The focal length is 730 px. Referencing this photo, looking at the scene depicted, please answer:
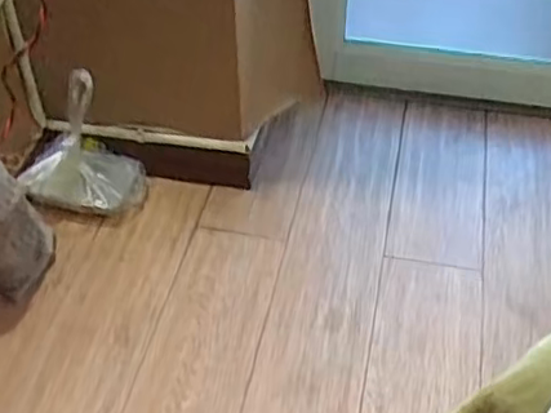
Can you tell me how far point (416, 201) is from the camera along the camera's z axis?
1158 millimetres

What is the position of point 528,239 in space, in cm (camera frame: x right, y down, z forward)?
(39.1, 5.1, 112.5)

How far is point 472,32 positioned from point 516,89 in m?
0.134

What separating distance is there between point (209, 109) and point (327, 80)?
25.9 cm

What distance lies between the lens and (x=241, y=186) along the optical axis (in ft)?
3.887

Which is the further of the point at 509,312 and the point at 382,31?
the point at 382,31

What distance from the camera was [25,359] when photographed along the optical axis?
0.930 m

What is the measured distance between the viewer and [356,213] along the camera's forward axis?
114.1 cm

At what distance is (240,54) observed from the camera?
1.206 meters

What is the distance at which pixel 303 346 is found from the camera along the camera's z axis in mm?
974

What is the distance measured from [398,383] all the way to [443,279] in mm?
198

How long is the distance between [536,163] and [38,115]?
0.803 metres

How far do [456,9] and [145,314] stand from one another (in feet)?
2.458

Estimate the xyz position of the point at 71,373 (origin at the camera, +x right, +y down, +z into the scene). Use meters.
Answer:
(-0.262, 0.214, 0.933)

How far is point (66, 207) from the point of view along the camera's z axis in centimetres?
111.0

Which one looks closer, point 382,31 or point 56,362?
point 56,362

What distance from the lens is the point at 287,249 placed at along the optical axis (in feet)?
3.617

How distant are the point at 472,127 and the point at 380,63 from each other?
0.209m

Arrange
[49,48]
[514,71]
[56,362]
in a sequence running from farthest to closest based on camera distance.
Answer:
[514,71], [49,48], [56,362]

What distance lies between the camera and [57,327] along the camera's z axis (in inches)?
38.94

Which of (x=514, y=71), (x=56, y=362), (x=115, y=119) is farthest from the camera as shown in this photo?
(x=514, y=71)

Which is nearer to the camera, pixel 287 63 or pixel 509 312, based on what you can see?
pixel 509 312

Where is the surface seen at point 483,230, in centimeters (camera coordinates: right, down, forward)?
(32.4, 3.7, 113.4)
